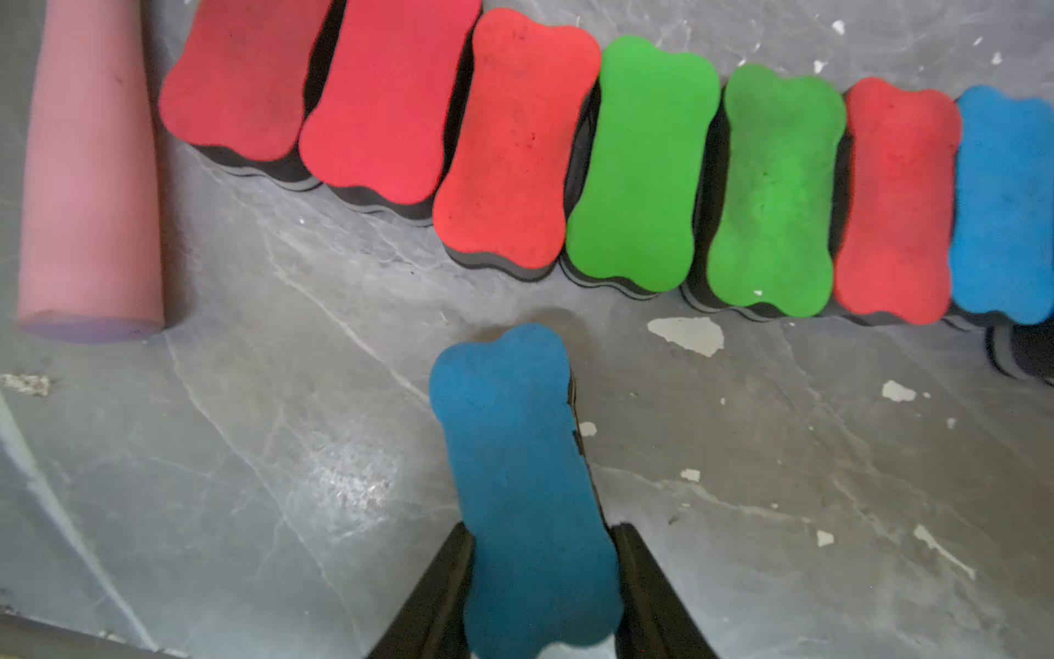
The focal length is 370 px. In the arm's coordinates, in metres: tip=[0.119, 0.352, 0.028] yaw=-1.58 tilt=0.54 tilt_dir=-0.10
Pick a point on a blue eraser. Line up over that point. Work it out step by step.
Blue eraser: at (514, 433)
Going straight down, the gripper lands at: (540, 543)
Gap right in the image: about -0.007 m
Gap up in the image: about 0.027 m
Image right, in the arm's axes = (cos(yaw), sin(yaw)) = (cos(-1.58), sin(-1.58)) = (-0.009, -1.000)
Image up, in the arm's axes = (-sin(yaw), cos(yaw)) = (1.000, -0.009)
Move = gap right * image right + gap up * image up = -0.007 * (-0.009, -1.000) + 0.027 * (1.000, -0.009) = (0.027, 0.007) m
Target = tip + move = (0.119, 0.352) + (0.027, 0.007) = (0.146, 0.359) m
Distance to move = sqrt(0.027^2 + 0.007^2) = 0.028 m
Lined up before moving (within 0.02 m)? 0.028 >= 0.02, so no
